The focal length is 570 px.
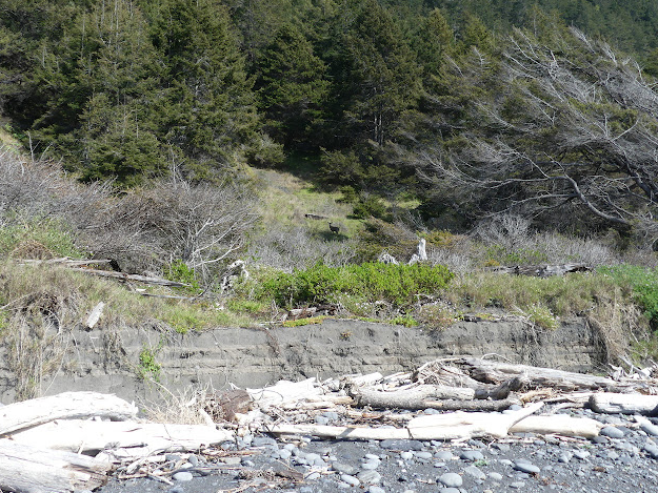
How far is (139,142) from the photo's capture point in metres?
23.4

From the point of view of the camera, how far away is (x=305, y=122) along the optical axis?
3833 cm

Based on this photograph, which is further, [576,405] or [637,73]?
[637,73]

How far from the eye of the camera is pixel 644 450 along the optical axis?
592 cm

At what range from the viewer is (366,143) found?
34.6 m

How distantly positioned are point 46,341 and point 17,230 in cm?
276

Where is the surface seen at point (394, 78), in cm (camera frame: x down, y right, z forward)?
(-1014, 393, 3433)

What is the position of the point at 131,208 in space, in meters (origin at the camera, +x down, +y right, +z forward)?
(-0.81, -4.22, 12.20)

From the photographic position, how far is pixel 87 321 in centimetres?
742

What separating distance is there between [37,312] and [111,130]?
61.5 feet

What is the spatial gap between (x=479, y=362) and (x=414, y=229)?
1681 cm

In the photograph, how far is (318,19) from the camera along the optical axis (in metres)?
42.8

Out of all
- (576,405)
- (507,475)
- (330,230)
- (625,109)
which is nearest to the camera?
(507,475)

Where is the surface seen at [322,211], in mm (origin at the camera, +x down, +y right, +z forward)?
(-1866, -338, 30644)

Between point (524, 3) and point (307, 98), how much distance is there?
98.4 ft

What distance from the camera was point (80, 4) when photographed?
32.8 meters

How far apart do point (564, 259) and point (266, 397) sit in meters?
9.67

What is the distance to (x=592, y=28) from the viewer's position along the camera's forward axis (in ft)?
161

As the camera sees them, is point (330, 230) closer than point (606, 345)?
No

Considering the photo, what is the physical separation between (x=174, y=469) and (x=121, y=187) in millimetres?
16992

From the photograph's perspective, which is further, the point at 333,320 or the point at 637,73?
the point at 637,73

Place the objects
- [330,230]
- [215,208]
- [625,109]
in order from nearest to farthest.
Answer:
1. [215,208]
2. [625,109]
3. [330,230]

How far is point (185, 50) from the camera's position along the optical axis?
93.9ft
